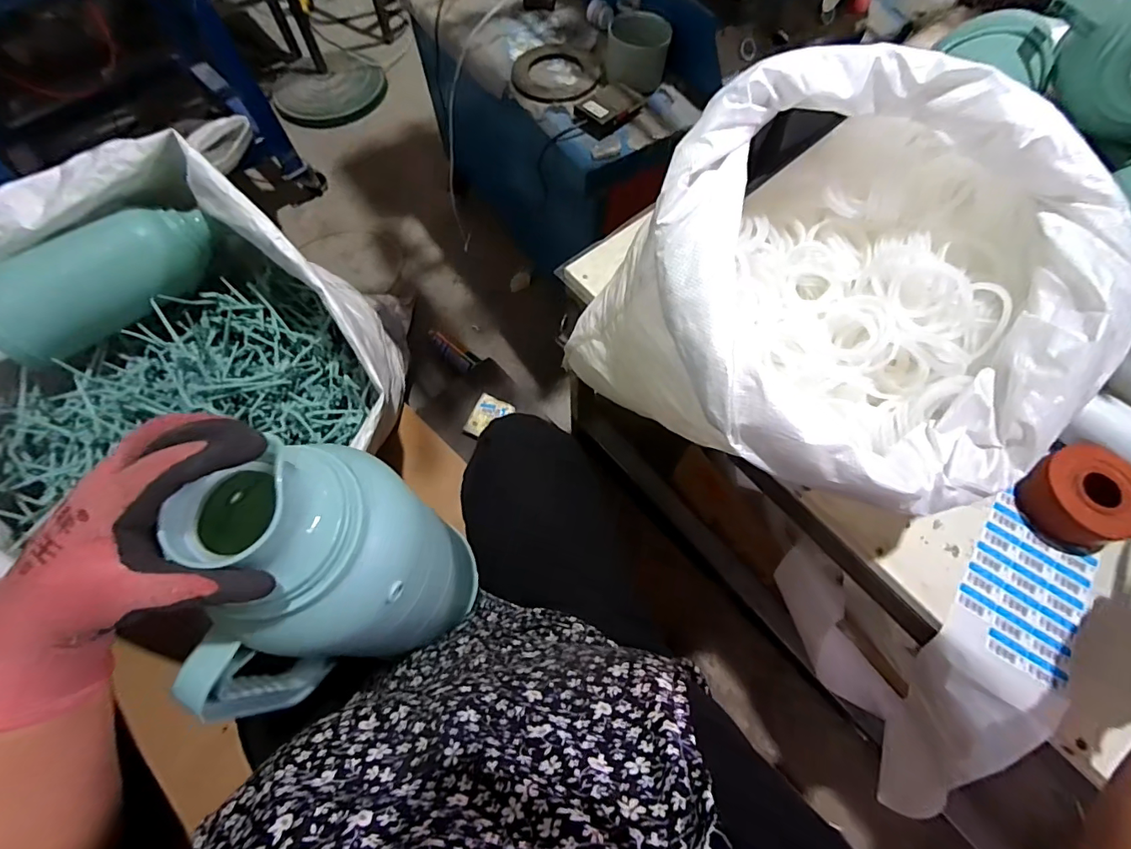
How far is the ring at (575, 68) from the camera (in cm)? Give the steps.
Opposite edges: (510, 75), (601, 75)
Real size: about 16.2 cm
Size in pixels = 601 - 510 = 91 px
Focal length: about 490 px
Distance from the camera = focal length * real size / size in pixels = 490 * 16.2 / 91 = 87.2 cm
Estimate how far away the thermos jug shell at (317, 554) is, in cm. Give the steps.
Opposite edges: (161, 554), (473, 554)
Real size: about 24.6 cm
Size in pixels = 473 - 161 = 312 px
Distance from the camera = focal length * real size / size in pixels = 490 * 24.6 / 312 = 38.6 cm
